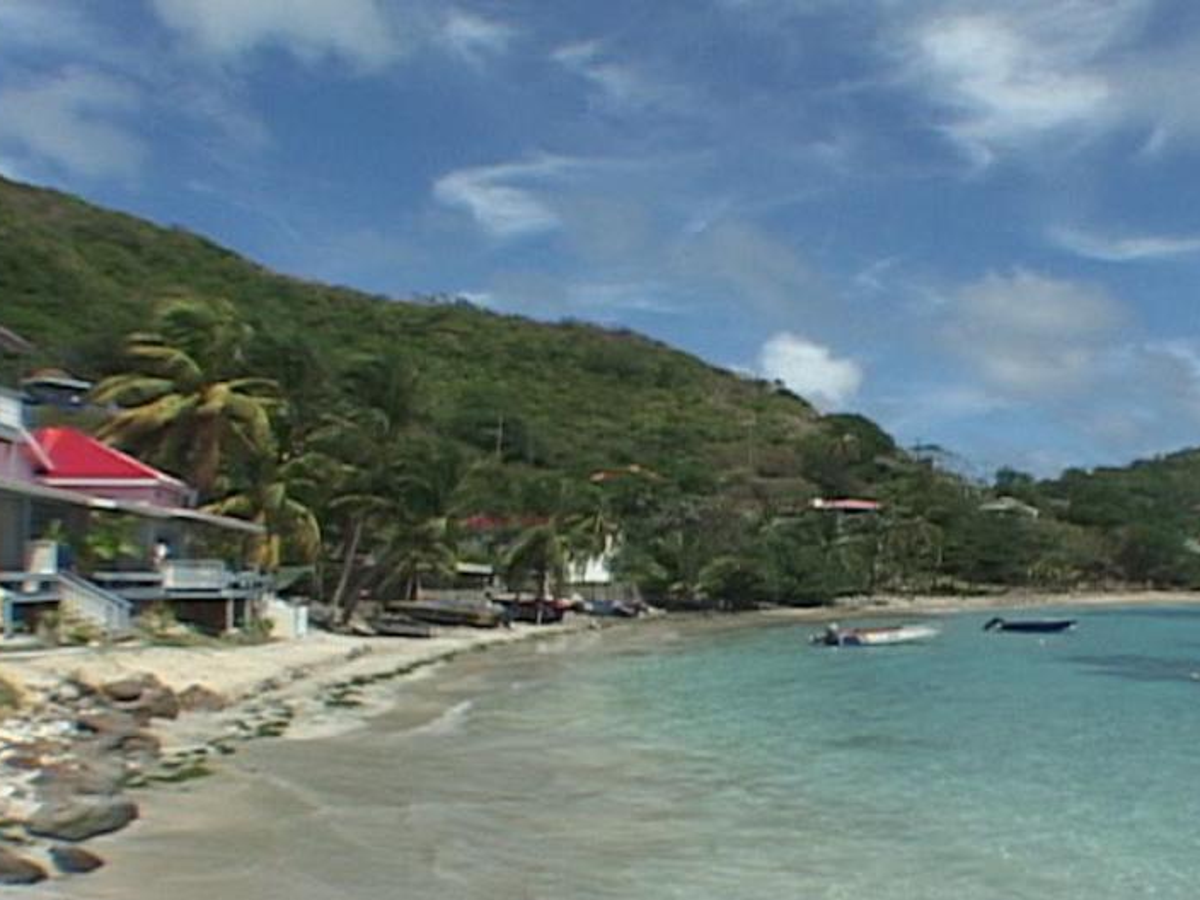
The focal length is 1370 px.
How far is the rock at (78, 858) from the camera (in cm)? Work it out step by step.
Opposite edges: (49, 858), (102, 858)
Actual size ≈ 33.0 cm
Size in the image = 102 − 49 = 53 px
Distance from the camera = focal length × actual size / size in the image = 1370 × 33.0 / 53 = 853.0 cm
